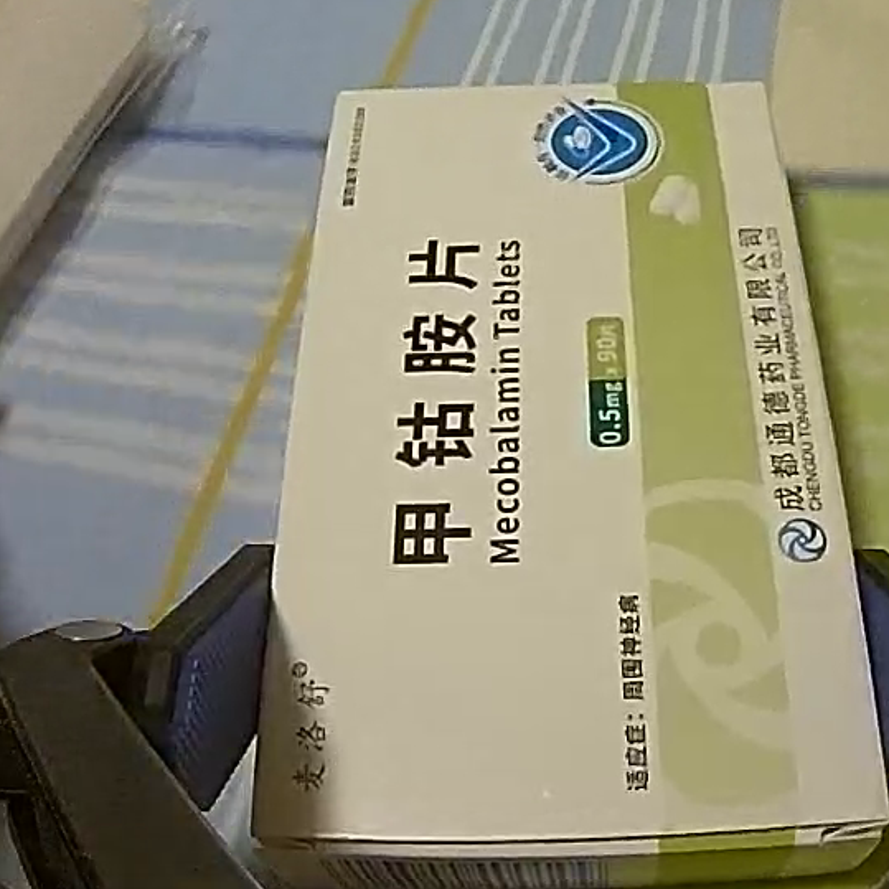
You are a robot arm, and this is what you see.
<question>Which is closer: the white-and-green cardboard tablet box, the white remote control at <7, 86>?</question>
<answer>The white-and-green cardboard tablet box</answer>
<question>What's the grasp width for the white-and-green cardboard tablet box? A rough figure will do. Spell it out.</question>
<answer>Six centimetres</answer>
